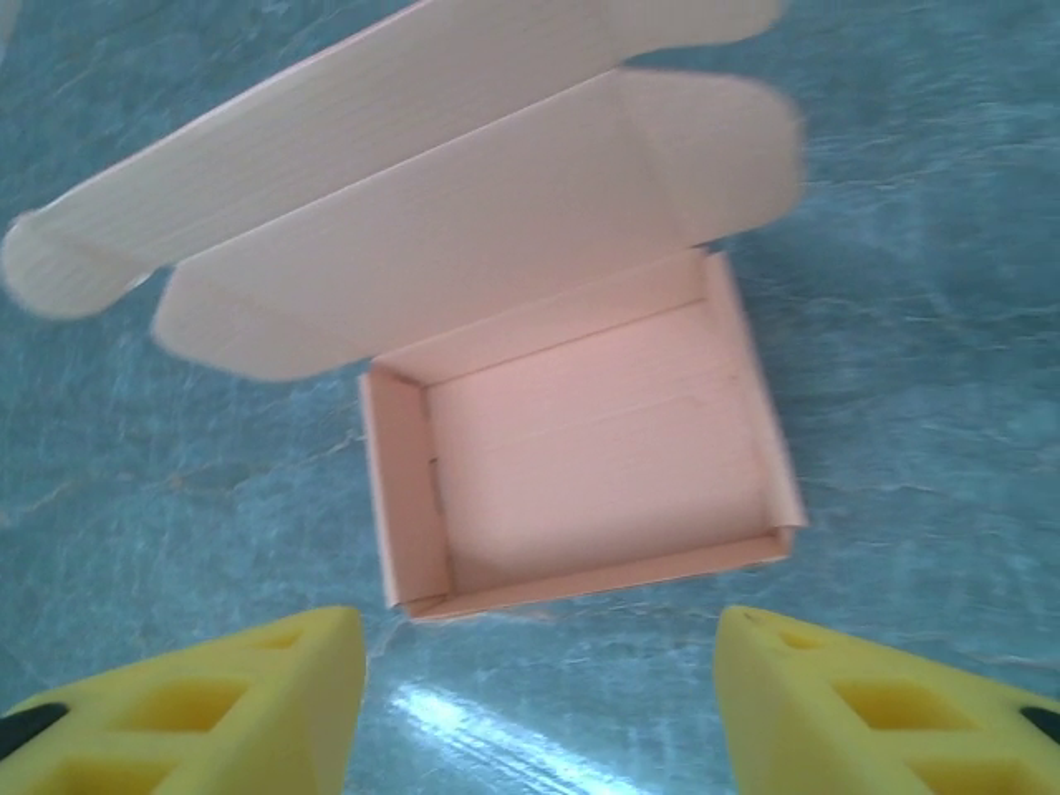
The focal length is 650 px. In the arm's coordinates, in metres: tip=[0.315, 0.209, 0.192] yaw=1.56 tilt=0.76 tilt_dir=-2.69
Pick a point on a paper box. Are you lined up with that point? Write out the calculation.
Paper box: at (461, 199)
Spot straight below the gripper: (707, 572)
Error right in the image: about -0.046 m
Error up in the image: about 0.106 m
Image right, in the arm's axes = (cos(yaw), sin(yaw)) = (cos(1.56), sin(1.56)) = (0.011, 1.000)
Image up, in the arm's axes = (-sin(yaw), cos(yaw)) = (-1.000, 0.011)
Move = error right * image right + error up * image up = -0.046 * (0.011, 1.000) + 0.106 * (-1.000, 0.011) = (-0.107, -0.045) m
Target = tip + move = (0.315, 0.209) + (-0.107, -0.045) = (0.208, 0.164) m
Distance to move = sqrt((-0.107)^2 + (-0.045)^2) = 0.116 m
Lined up (within 0.02 m)? 0.116 >= 0.02, so no
